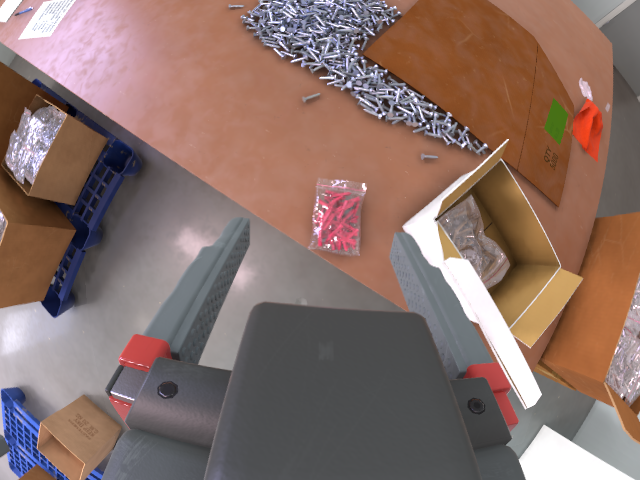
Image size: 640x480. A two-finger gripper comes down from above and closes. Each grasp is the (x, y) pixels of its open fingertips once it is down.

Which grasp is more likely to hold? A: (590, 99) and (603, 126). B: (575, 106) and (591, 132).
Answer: B

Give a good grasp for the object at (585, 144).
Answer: [[579, 116], [590, 137]]

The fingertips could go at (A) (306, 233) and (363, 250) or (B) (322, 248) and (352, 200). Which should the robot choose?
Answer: A

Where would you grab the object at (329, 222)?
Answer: [[313, 210], [363, 230]]

